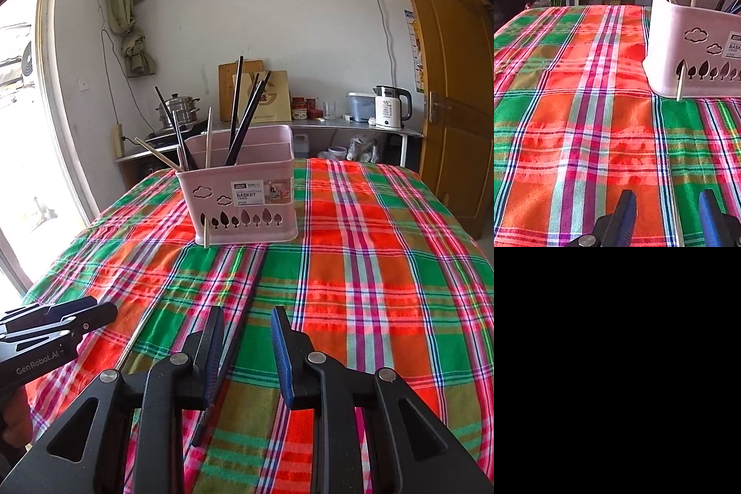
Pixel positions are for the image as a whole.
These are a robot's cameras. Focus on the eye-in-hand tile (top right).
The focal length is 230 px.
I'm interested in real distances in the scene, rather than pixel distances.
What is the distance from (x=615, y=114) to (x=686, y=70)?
0.10m

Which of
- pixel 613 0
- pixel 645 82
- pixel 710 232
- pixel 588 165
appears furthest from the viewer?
pixel 613 0

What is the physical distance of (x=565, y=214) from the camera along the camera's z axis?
160 mm

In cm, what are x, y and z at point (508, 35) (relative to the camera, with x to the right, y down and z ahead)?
(-22.3, -17.0, 40.4)

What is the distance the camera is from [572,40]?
14.91 inches

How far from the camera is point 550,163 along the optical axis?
0.634 feet

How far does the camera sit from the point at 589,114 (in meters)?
0.24

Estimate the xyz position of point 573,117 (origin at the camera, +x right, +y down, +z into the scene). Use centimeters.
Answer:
(-4.4, -0.6, 23.4)

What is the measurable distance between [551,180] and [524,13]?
1.607 feet

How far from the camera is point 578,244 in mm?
76

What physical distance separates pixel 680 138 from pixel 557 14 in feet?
1.44

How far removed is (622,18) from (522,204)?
1.413 ft

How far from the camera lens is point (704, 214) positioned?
9.1 cm

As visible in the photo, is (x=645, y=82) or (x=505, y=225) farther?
(x=645, y=82)

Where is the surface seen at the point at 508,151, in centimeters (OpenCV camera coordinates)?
(-10.4, 2.4, 20.3)

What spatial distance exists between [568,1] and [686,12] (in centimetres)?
105.0

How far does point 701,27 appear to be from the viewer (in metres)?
0.21

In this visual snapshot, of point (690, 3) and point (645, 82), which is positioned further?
point (645, 82)

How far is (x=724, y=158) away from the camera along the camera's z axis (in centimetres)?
20.0

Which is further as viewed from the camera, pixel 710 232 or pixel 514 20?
pixel 514 20

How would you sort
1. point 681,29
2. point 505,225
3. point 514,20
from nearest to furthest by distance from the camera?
point 505,225 → point 681,29 → point 514,20

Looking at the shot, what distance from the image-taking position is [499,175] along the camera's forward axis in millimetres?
185
